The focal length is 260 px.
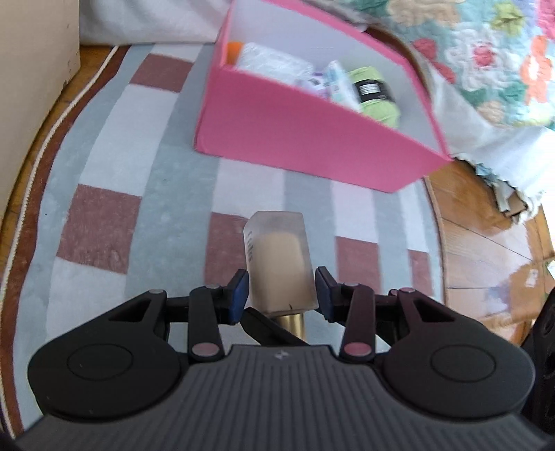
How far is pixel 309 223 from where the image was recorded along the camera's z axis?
10.67 inches

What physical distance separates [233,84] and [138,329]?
164 millimetres

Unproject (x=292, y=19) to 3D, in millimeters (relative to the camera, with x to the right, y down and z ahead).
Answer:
(17, -264, 279)

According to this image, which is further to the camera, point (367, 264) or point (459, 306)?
point (459, 306)

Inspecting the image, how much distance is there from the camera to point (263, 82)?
0.546ft

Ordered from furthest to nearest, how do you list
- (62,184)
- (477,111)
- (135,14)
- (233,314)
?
1. (477,111)
2. (135,14)
3. (62,184)
4. (233,314)

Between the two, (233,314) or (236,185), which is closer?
(233,314)

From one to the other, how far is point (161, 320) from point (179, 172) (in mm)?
175

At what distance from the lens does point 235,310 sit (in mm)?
101

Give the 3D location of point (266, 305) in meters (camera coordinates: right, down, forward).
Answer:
(-0.007, 0.050, 0.137)

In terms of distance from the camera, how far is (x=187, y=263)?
201 mm

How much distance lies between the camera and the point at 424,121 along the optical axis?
1.010ft

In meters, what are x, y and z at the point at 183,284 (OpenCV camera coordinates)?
(-0.077, 0.056, 0.193)

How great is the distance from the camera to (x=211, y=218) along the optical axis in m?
0.23

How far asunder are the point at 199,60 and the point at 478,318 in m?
0.68

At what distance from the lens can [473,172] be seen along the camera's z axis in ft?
2.08

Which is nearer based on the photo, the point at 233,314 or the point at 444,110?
the point at 233,314

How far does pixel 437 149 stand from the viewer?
0.29m

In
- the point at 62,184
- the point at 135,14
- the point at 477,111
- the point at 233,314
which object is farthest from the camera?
the point at 477,111

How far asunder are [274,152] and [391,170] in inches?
5.75

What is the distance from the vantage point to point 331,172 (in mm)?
292

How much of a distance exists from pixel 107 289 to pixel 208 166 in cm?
14.7

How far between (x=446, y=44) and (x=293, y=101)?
0.33 m
